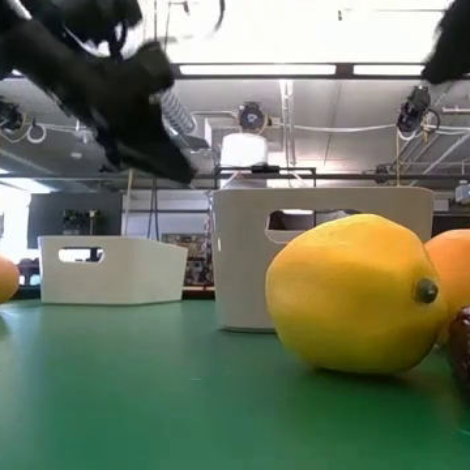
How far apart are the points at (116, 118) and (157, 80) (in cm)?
7.2
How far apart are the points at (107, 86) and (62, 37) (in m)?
0.118
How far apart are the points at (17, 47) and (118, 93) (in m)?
0.134
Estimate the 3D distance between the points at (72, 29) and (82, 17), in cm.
1.8
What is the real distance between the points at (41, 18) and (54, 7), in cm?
1.7
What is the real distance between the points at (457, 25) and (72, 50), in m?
0.388
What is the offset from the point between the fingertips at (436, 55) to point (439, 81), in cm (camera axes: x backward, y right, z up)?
-1.6, 0.7, -0.4
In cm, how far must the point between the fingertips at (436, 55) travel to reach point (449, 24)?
2.1
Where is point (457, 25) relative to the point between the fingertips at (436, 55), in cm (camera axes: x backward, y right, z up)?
2.2, 0.0, 0.1
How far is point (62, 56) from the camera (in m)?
0.398
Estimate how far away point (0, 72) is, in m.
0.415
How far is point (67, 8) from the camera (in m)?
0.399
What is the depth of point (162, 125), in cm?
41.1
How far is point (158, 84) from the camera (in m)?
0.459
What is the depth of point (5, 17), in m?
0.405
